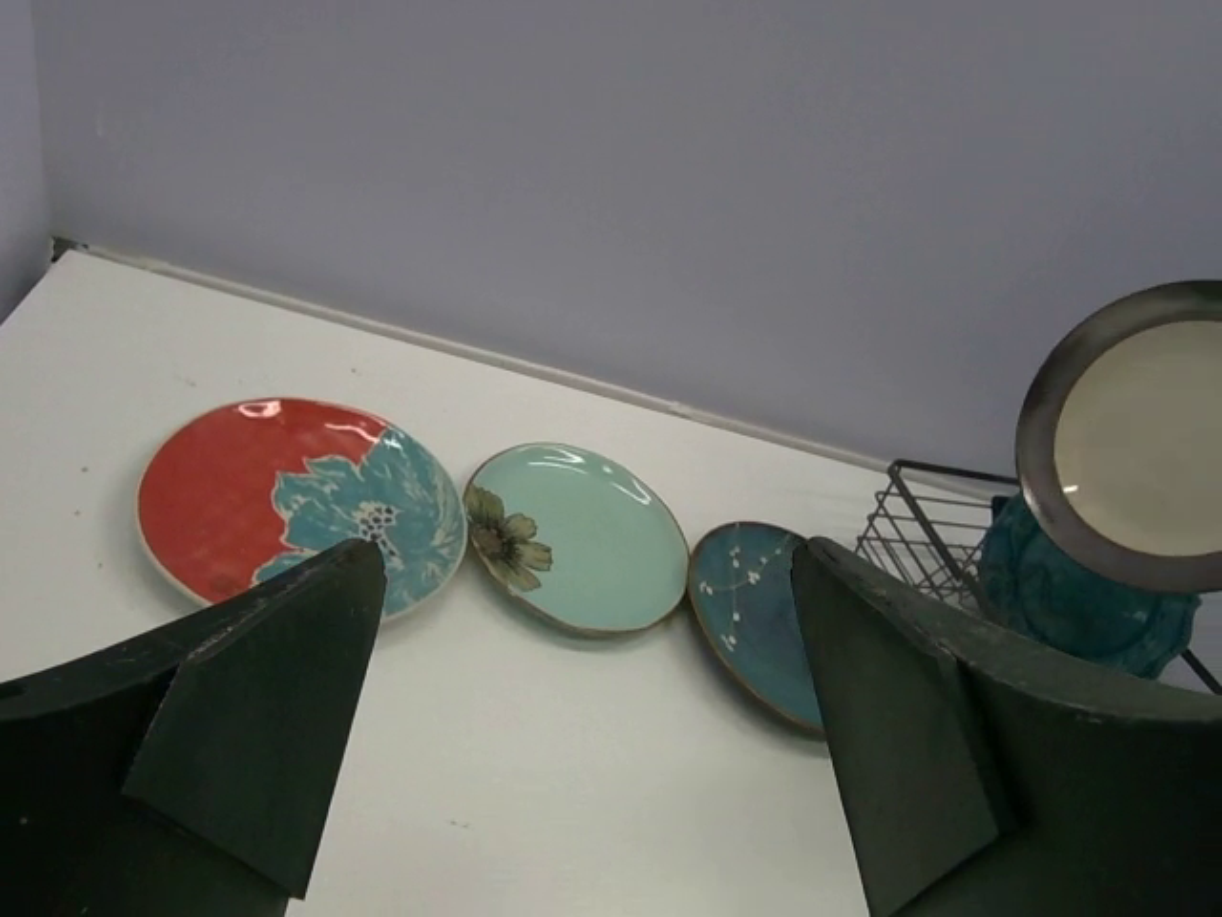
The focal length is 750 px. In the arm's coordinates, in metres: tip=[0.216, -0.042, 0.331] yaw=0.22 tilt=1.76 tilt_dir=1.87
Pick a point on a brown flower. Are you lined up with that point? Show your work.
Brown flower: at (503, 539)
Going straight down, the gripper lands: below the picture
Error right in the picture ≈ 0.040 m
Error up in the picture ≈ 0.309 m
Picture right, in the arm's axes = (cos(yaw), sin(yaw)) = (cos(0.22), sin(0.22)) = (0.976, 0.218)
Picture up, in the arm's axes = (-sin(yaw), cos(yaw)) = (-0.218, 0.976)
Move = error right * picture right + error up * picture up = 0.040 * (0.976, 0.218) + 0.309 * (-0.218, 0.976) = (-0.028, 0.310) m
Target = tip + move = (0.216, -0.042) + (-0.028, 0.310) = (0.188, 0.268) m
Length of the move = sqrt((-0.028)^2 + 0.310^2) = 0.311 m
Lined up (within 0.02 m)? 0.311 >= 0.02, so no
